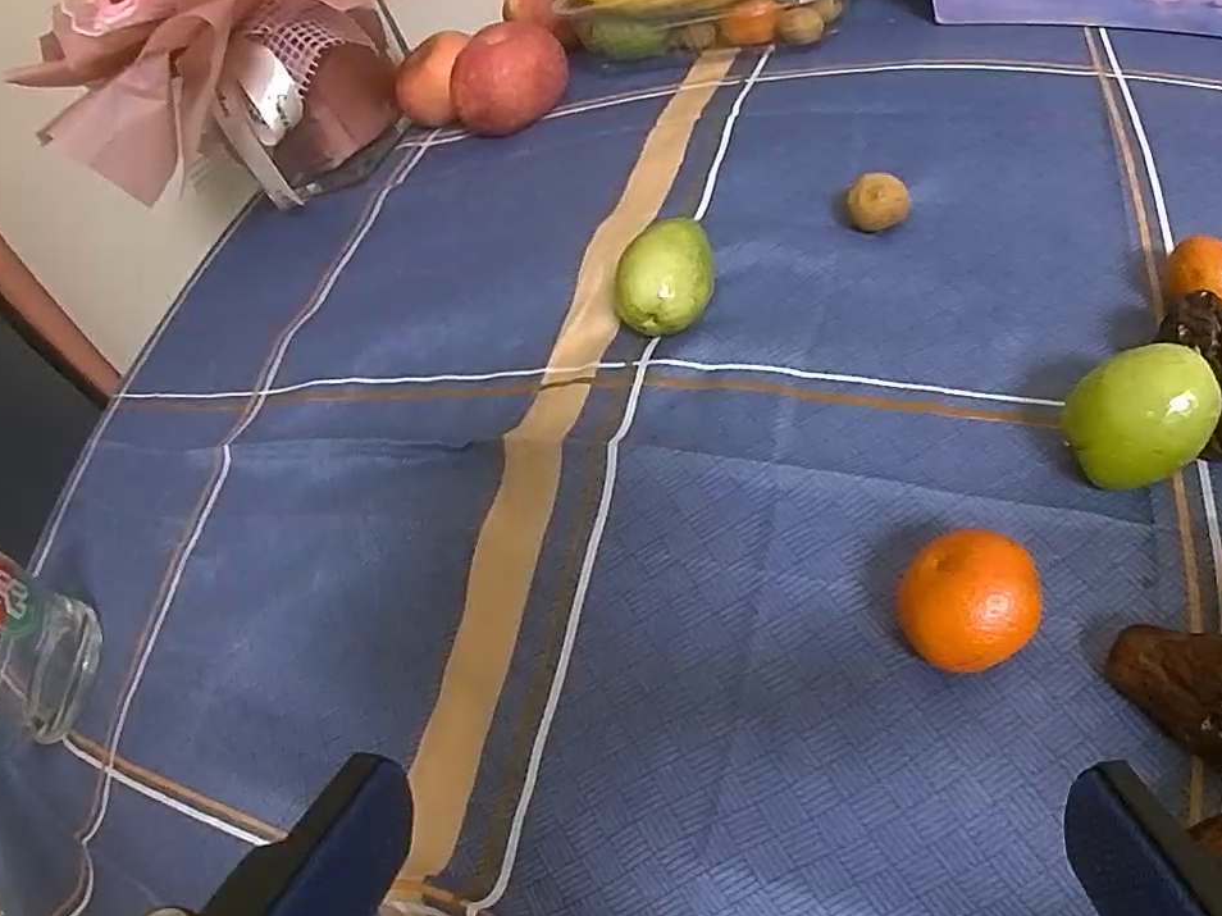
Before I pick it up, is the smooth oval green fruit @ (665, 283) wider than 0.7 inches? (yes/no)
yes
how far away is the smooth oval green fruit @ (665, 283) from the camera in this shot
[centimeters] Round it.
around 28 centimeters
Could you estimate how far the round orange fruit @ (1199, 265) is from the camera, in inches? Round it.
around 9 inches
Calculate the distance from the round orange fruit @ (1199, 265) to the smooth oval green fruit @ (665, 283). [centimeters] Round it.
around 19 centimeters
